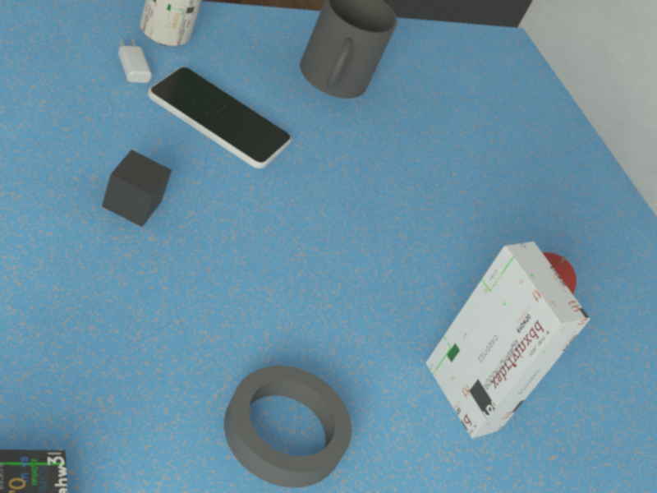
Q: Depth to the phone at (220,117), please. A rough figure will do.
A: 114 centimetres.
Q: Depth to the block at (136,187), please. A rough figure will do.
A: 97 centimetres.
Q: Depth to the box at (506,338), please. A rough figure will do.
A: 91 centimetres.
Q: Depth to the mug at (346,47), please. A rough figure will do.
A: 118 centimetres.
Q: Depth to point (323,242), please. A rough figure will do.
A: 108 centimetres.
